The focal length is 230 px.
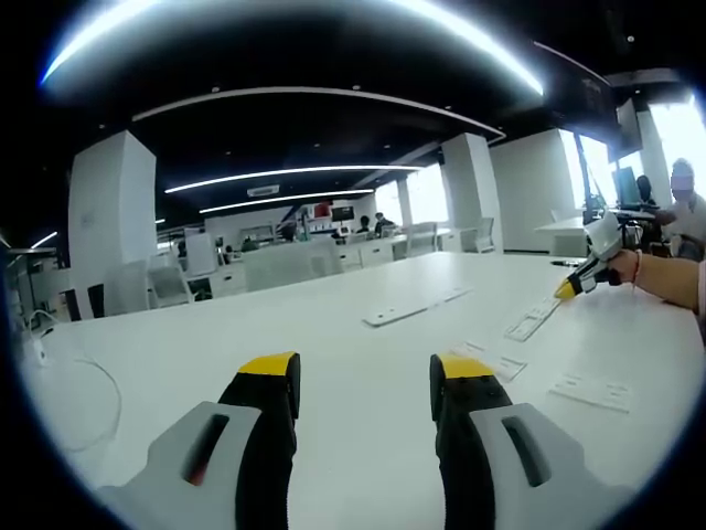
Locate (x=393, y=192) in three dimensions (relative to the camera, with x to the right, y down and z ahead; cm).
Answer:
(76.3, -163.9, 545.5)

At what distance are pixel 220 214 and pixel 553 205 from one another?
7485 mm

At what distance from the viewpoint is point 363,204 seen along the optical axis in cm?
536.1

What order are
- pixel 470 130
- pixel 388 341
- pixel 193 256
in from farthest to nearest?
pixel 470 130 → pixel 193 256 → pixel 388 341

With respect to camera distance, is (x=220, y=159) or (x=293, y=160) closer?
(x=220, y=159)

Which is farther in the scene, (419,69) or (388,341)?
(419,69)

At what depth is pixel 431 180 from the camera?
207.29 inches

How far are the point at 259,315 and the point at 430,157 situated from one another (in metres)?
5.460

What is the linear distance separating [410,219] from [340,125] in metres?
2.917

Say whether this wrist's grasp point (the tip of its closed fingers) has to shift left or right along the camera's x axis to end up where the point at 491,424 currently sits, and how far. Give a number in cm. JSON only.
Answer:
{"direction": "right", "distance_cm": 4.0}

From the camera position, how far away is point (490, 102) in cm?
266.2

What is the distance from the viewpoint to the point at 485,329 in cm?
34.3

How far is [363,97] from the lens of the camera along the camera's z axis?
8.875 feet

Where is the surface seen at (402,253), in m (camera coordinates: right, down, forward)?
(0.529, -0.090, 3.029)

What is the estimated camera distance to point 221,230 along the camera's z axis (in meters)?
4.884

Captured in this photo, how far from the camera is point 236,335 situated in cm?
44.3

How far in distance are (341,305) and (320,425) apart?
0.430m

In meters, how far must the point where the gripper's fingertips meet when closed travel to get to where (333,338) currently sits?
0.299

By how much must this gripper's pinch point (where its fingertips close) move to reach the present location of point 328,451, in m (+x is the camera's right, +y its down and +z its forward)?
(-0.027, 0.116, 0.026)

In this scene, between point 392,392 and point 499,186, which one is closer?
point 392,392

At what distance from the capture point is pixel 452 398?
0.066 m

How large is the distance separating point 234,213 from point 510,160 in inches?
257.25

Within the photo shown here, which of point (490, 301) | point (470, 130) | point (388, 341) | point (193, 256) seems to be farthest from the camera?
point (470, 130)

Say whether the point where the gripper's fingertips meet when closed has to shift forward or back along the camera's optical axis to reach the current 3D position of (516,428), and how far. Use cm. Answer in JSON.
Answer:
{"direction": "back", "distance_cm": 8.2}

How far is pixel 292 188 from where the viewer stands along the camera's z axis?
17.655ft

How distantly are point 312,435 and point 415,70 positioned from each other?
3.248 meters

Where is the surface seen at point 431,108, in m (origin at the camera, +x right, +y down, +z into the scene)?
(1.095, -2.366, 2.957)
